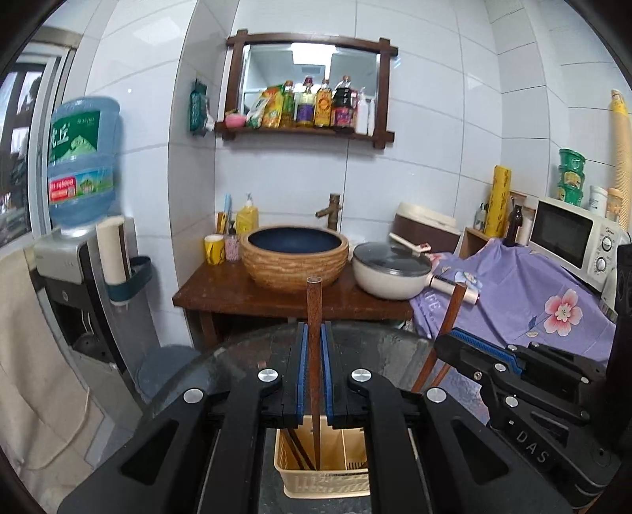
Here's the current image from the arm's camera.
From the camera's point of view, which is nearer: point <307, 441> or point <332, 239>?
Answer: point <307, 441>
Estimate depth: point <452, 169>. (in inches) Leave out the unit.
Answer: 39.6
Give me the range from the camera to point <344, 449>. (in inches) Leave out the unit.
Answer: 9.0
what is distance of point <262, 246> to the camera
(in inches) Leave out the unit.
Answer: 36.0
